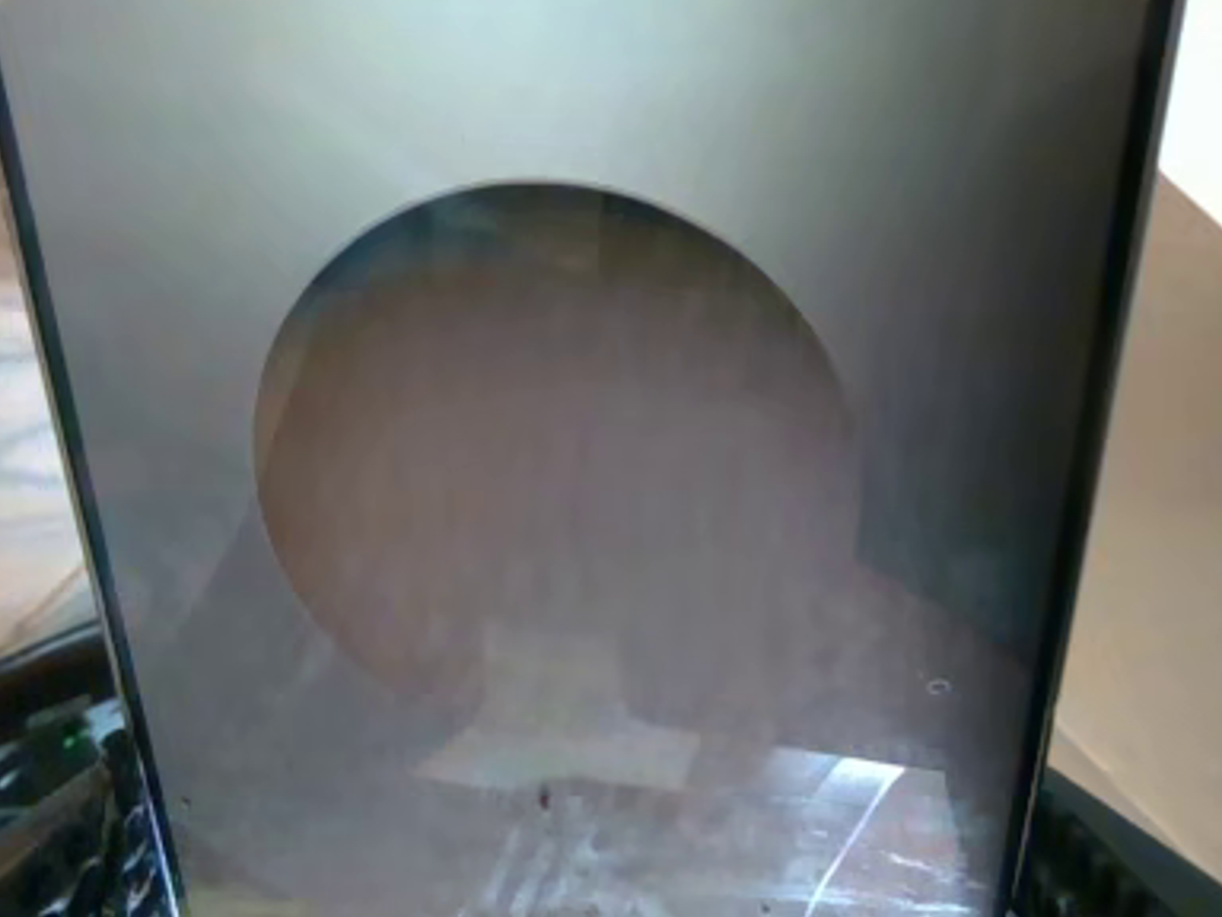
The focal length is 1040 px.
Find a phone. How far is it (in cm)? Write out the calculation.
Pixel: (580, 195)
Edge pixels: (65, 450), (1096, 450)
Size in the image = 1096 - 65 = 1031 px
Real size: about 7.5 cm
Depth = focal length * real size / size in the image = 1040 * 7.5 / 1031 = 7.6 cm
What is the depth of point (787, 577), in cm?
7.8
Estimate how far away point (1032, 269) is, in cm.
6.9
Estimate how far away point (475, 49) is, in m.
0.066
